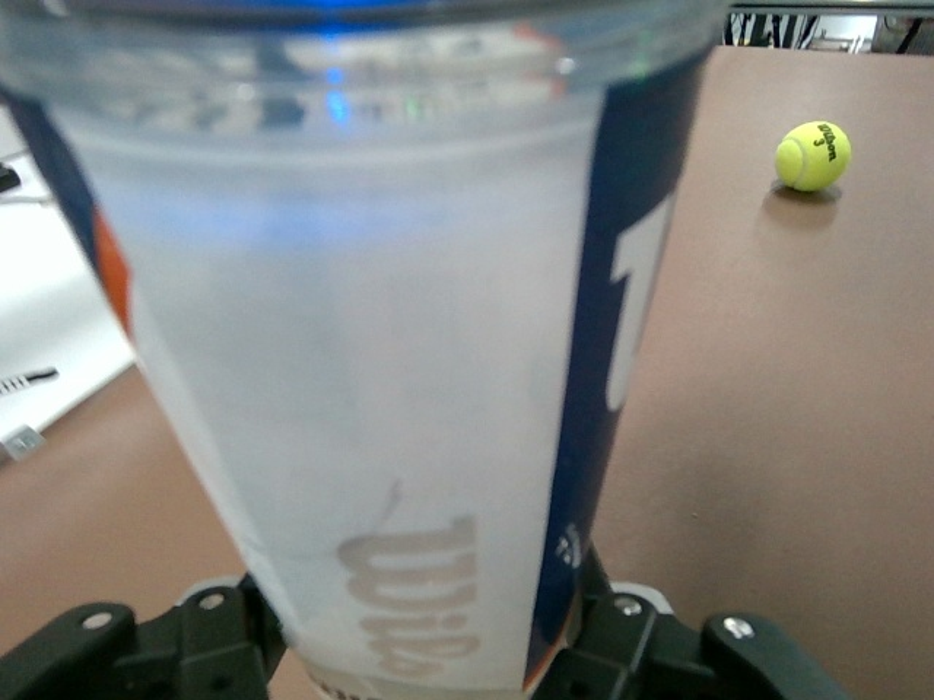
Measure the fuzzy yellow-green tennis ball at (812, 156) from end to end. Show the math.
Actual size ≈ 6.8 cm
Edges: (798, 126), (827, 185)
Size in the image = sqrt((827 - 798)^2 + (185 - 126)^2) = 66 px
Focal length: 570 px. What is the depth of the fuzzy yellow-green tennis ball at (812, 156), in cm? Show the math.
Distance from the camera = focal length * actual size / size in the image = 570 * 6.8 / 66 = 58.7 cm
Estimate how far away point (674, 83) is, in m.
0.082
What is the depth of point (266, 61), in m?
0.067
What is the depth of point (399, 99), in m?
0.071
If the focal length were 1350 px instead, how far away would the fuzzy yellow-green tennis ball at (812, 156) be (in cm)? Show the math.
Distance from the camera = focal length * actual size / size in the image = 1350 * 6.8 / 66 = 139.1 cm
